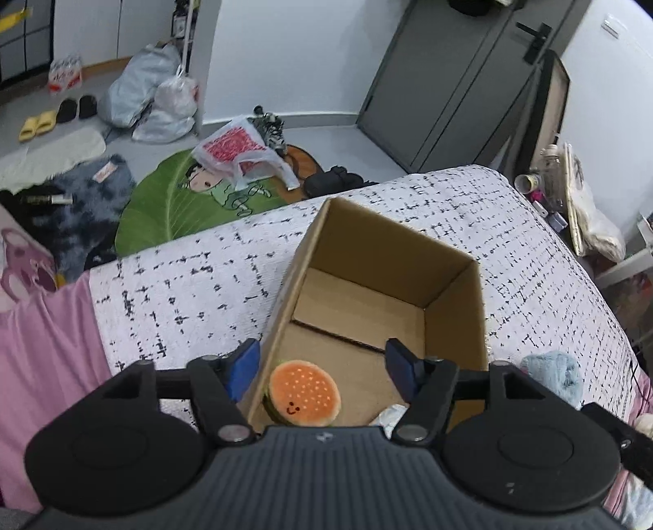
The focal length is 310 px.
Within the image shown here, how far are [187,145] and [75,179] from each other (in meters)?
0.48

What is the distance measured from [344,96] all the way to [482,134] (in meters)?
0.73

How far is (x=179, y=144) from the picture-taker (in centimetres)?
105.5

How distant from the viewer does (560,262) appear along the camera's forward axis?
0.53m

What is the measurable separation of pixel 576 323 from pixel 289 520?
2.016 ft

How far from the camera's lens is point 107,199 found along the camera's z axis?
0.80 m

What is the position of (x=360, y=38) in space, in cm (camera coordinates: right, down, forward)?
(17.4, -110.1, 110.9)

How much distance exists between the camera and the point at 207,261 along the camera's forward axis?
0.28 meters

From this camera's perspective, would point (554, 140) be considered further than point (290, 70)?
No

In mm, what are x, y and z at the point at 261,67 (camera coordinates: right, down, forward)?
(-255, -837, 1016)

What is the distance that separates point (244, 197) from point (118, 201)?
43.6 cm

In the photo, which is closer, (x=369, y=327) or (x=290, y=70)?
(x=369, y=327)

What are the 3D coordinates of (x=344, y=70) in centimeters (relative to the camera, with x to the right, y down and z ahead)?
(10.2, -98.4, 124.8)

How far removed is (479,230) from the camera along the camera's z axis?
1.501 ft

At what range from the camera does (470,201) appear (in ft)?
1.67

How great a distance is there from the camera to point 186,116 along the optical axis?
101.7 cm

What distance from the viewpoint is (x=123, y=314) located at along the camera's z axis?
0.22m

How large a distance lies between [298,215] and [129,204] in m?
0.77

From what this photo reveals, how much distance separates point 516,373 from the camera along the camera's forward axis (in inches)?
3.12

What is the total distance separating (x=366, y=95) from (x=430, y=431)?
1743 mm

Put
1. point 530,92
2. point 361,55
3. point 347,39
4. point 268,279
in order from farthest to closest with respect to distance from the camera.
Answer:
point 361,55
point 347,39
point 530,92
point 268,279

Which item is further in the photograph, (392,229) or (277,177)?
(277,177)

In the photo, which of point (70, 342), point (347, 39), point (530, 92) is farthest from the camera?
point (347, 39)
